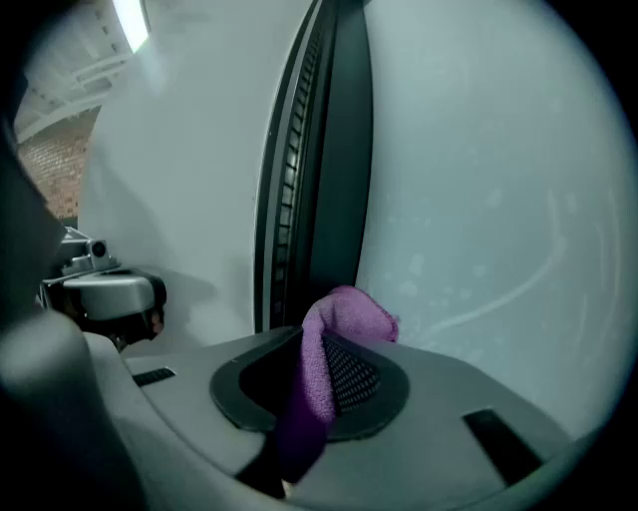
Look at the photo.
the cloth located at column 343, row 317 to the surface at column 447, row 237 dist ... 3.6 inches
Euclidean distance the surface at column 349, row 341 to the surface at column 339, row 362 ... 0.6 inches
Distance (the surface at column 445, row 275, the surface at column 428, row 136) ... 3.9 inches
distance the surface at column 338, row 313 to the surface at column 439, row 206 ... 4.1 inches
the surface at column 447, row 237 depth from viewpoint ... 3.0 inches
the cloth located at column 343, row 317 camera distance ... 4.5 inches
